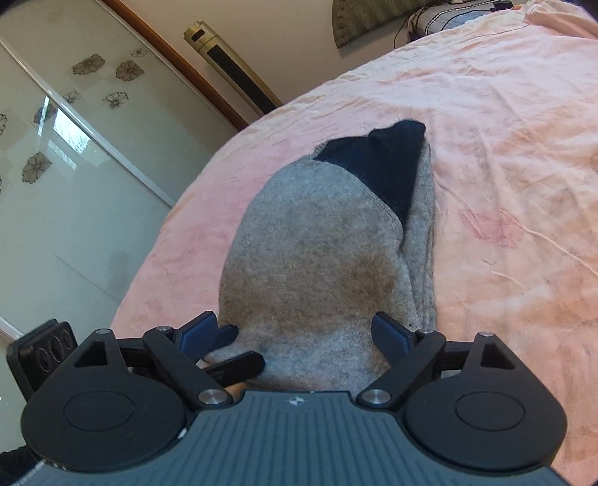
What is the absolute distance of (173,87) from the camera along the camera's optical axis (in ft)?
4.041

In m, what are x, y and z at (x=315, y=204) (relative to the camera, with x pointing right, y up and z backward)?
(0.016, 0.038, -0.229)

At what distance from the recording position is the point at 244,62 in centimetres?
110.4

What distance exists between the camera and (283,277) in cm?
20.9

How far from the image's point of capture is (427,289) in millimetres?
152

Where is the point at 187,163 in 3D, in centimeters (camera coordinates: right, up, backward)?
(-51.8, 41.9, -122.2)

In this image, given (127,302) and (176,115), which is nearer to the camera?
(127,302)

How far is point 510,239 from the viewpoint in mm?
135

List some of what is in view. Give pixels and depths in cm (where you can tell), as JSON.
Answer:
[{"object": "grey garment", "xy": [313, 261], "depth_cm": 20.0}, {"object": "glass wardrobe door", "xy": [56, 179]}]

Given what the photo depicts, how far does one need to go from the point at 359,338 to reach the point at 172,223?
0.657m

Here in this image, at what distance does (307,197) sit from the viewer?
0.790 feet

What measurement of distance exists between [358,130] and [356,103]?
0.329 ft

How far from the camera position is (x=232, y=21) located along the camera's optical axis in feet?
3.357

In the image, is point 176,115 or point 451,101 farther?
point 176,115

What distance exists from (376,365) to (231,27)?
5.102ft

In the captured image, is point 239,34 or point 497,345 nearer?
point 497,345

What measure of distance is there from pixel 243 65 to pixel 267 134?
30.55 inches

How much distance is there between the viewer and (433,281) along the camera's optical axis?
16.0 cm
